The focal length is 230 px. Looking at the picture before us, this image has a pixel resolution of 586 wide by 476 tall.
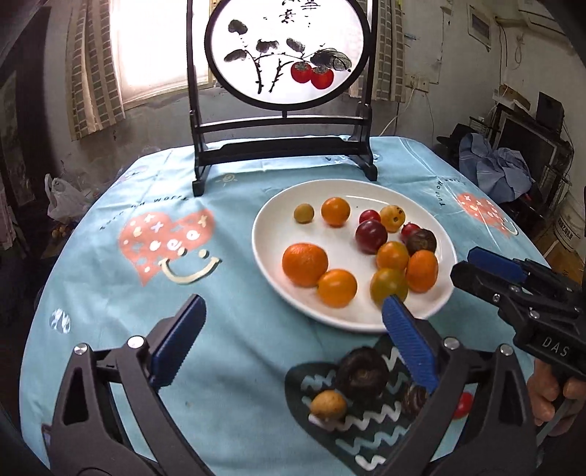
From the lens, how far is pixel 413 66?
0.81 metres

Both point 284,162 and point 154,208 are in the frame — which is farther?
point 284,162

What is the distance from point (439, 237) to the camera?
264mm

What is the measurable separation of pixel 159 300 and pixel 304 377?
0.562 ft

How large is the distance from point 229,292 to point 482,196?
1.880 ft

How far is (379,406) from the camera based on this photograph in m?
0.14

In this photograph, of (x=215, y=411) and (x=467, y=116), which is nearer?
(x=215, y=411)

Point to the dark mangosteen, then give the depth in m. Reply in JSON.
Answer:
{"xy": [363, 372], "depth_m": 0.149}

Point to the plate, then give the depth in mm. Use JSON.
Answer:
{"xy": [289, 216], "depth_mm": 312}

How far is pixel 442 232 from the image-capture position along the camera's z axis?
0.865 feet

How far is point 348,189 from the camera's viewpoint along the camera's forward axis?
1.156ft

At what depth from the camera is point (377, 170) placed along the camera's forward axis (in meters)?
0.46

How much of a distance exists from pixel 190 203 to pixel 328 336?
0.956 feet

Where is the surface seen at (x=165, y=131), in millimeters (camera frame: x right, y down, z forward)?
(-612, -481, 878)

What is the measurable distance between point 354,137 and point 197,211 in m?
0.37

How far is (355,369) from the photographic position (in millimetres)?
152

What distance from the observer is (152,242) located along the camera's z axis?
270 mm

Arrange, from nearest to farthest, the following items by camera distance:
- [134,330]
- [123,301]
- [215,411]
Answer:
1. [215,411]
2. [134,330]
3. [123,301]

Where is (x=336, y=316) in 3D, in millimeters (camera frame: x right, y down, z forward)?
(40, 79, 198)
